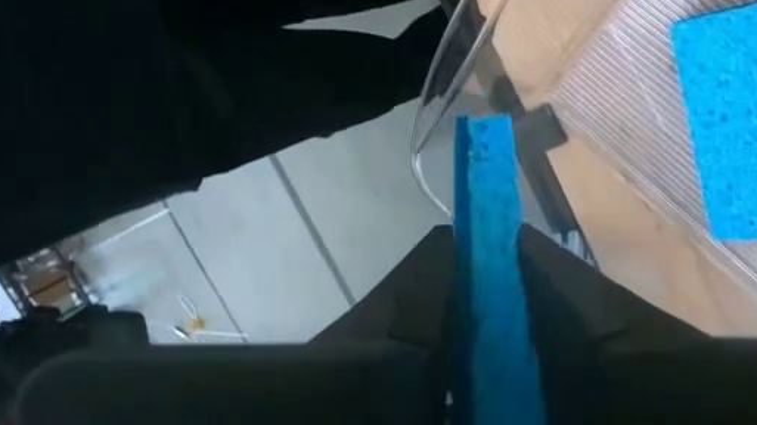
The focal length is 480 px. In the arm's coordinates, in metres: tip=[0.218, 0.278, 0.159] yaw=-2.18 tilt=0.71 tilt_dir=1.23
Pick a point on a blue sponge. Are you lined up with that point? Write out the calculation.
Blue sponge: at (484, 211)
Spot straight below the gripper: (679, 69)
Offset right in the image ≈ 0.003 m
Offset up in the image ≈ 0.013 m, ignoring height (the point only appears below the landing spot because of the viewpoint)
Image right, in the arm's axes = (cos(yaw), sin(yaw)) = (cos(-2.18), sin(-2.18)) = (-0.572, -0.820)
Image up, in the arm's axes = (-sin(yaw), cos(yaw)) = (0.820, -0.572)
Move = offset right · image right + offset up · image up = 0.003 · (-0.572, -0.820) + 0.013 · (0.820, -0.572) = (0.009, -0.010) m
New position = tip + move = (0.218, 0.278) + (0.009, -0.010) = (0.227, 0.268) m
Distance to move = √(0.009² + (-0.010)²) = 0.013 m
Lined up (within 0.02 m)? 0.013 < 0.02, so yes
